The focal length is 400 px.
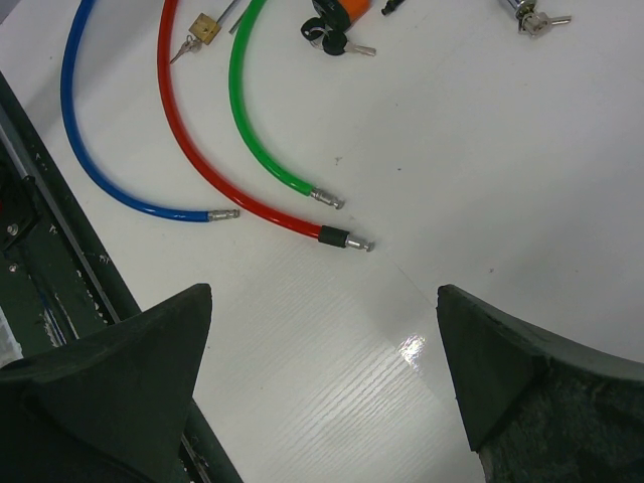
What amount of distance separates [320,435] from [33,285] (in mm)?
399

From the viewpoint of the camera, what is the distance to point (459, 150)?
13.65 inches

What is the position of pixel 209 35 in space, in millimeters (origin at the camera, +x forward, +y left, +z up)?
(450, 133, 242)

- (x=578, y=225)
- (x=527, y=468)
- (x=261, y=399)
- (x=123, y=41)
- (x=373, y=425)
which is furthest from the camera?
(x=123, y=41)

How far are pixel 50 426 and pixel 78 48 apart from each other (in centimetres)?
62.4

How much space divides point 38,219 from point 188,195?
0.23m

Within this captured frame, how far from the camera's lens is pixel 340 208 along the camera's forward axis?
37.3 centimetres

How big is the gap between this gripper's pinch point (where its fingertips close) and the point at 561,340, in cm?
8.1

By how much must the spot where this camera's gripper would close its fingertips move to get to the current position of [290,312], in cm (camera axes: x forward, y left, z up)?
(22.3, 3.3, -4.4)

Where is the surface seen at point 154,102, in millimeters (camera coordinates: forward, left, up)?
(469, 205, 173)

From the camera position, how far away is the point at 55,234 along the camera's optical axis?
0.48 metres

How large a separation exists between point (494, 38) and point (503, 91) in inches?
2.07

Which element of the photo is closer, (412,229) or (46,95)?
(412,229)

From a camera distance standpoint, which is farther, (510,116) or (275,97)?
(275,97)

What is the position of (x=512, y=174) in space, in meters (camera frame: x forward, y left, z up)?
(0.330, -0.157, 0.060)

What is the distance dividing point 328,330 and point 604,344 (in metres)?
0.22

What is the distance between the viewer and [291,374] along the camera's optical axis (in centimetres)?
36.3

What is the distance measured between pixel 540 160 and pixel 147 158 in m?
0.41

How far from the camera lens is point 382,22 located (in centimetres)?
39.0

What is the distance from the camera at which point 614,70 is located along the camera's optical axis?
318mm

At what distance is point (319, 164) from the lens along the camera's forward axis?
1.271 feet

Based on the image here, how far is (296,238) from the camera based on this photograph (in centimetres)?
38.2

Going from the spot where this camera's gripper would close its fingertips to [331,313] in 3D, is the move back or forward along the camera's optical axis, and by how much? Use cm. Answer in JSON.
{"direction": "forward", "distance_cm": 21.0}

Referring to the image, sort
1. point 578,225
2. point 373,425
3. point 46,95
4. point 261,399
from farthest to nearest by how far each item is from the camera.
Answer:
1. point 46,95
2. point 261,399
3. point 373,425
4. point 578,225

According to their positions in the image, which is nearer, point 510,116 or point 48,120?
point 510,116

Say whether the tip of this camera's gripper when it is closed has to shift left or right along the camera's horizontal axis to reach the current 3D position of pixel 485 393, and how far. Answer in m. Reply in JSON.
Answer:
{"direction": "right", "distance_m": 0.043}

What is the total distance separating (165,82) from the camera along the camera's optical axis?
461mm
